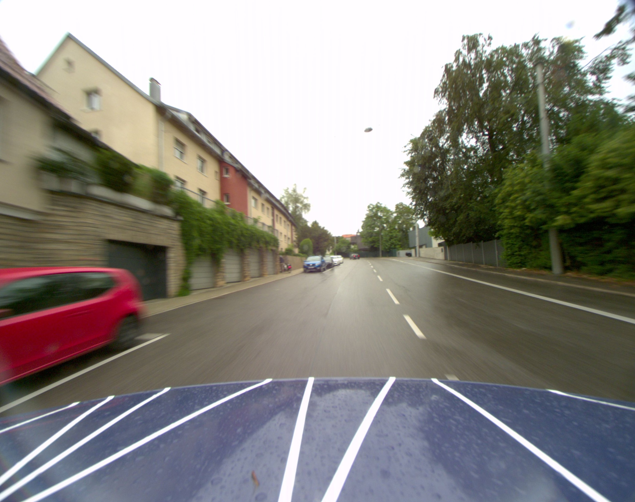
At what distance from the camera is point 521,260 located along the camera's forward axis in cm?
1365

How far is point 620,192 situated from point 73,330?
13925 millimetres

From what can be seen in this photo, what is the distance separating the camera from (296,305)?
26.3 ft

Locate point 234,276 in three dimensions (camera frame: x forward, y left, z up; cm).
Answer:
(1445, 506, -155)

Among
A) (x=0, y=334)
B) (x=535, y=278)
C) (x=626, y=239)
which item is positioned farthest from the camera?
(x=535, y=278)

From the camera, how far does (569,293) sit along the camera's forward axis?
8207 millimetres

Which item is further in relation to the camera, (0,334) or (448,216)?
(448,216)

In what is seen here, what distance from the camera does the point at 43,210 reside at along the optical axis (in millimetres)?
5946

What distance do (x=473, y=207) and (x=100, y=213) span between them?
1987cm

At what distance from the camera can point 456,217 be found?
60.0 ft

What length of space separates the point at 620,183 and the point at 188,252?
15267mm

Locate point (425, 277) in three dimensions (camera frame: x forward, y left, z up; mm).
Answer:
(14187, -6292, -1583)

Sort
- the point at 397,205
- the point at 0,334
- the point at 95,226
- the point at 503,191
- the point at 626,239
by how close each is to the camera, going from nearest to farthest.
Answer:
the point at 0,334 → the point at 95,226 → the point at 626,239 → the point at 503,191 → the point at 397,205

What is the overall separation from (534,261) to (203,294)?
53.9 feet

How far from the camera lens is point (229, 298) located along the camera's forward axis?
9680 millimetres

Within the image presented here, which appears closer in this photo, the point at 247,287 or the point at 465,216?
the point at 247,287

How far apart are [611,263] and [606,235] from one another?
1.80 metres

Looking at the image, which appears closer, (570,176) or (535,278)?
(570,176)

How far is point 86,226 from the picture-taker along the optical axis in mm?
6473

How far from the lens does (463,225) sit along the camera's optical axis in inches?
635

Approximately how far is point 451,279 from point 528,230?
4.93m

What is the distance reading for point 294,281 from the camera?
50.7 ft

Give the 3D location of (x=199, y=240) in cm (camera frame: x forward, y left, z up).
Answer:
(1053, 524, 44)
